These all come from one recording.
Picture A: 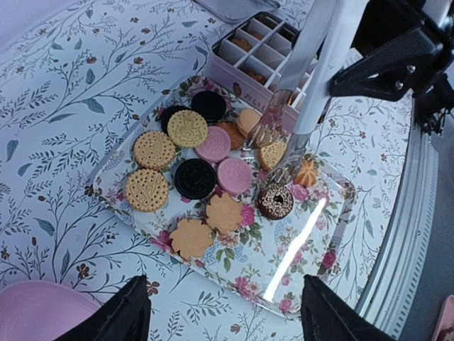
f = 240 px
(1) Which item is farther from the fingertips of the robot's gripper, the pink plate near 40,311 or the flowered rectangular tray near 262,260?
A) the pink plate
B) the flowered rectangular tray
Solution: A) the pink plate
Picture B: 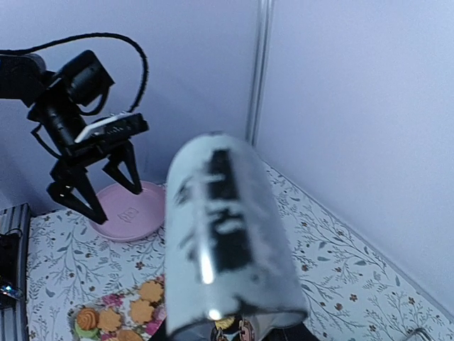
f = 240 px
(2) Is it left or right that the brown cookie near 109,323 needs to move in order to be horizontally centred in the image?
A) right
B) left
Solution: A) right
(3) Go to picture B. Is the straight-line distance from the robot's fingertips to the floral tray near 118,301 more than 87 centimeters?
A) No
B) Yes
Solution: A) No
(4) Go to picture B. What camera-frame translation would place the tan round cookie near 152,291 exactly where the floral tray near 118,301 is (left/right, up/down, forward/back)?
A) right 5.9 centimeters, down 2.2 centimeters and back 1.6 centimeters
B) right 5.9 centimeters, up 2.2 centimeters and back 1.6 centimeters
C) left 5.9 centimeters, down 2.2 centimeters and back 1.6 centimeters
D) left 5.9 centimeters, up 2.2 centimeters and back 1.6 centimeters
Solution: C) left 5.9 centimeters, down 2.2 centimeters and back 1.6 centimeters
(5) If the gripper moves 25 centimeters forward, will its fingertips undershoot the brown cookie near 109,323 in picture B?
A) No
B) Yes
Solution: A) No
